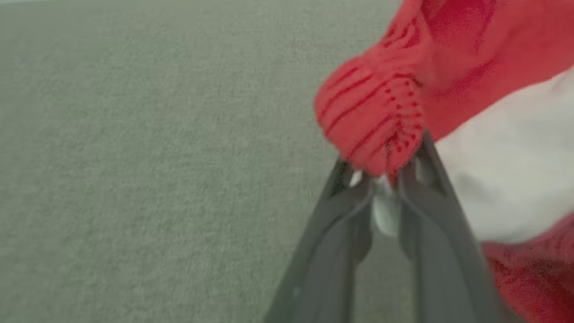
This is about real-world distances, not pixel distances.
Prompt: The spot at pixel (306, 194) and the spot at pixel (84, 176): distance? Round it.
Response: Approximately 10 cm

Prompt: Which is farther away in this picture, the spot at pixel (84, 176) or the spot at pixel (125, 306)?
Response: The spot at pixel (84, 176)

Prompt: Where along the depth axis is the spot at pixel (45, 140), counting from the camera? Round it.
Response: Approximately 22 cm

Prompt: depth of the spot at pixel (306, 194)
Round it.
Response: Approximately 18 cm

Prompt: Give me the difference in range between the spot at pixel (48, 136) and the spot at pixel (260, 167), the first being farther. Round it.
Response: Approximately 3 cm

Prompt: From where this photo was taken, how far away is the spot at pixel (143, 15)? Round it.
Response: Approximately 32 cm

